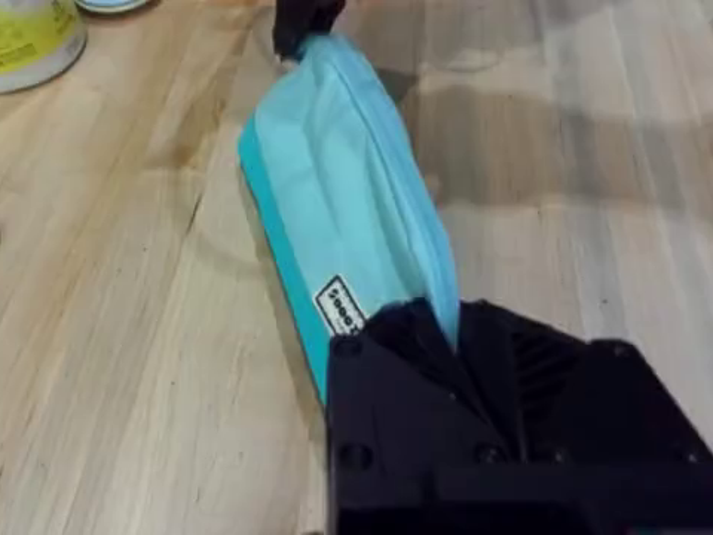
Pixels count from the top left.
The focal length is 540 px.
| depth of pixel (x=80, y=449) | 25.6 cm |
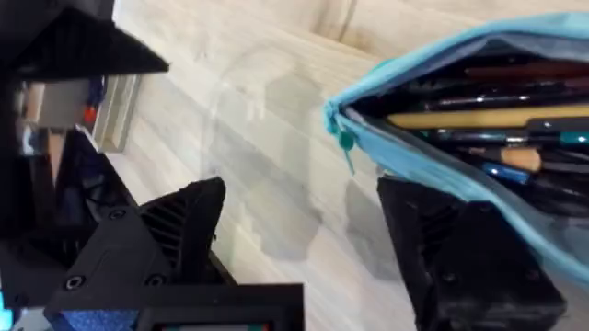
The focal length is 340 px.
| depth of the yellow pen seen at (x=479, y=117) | 19.2 cm |
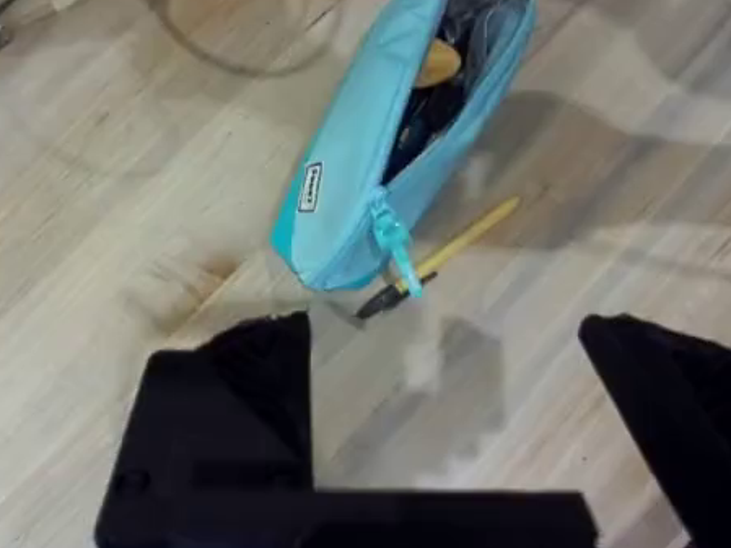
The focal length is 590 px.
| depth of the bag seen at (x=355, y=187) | 33.9 cm |
